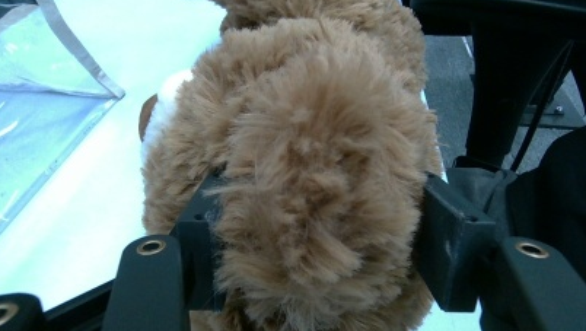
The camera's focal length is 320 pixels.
is pixel (77,324) nearer to camera compared to pixel (120,172)
Answer yes or no.
=> Yes
Compare the depth of pixel (480,182) and pixel (219,258). Which is farther?
=> Pixel (480,182)
how far pixel (77,324) from pixel (99,13)
In mm, please.
=> Approx. 484mm
Pixel (254,212) vs pixel (575,181): is the first one nearer the camera? Answer yes or no.
=> Yes
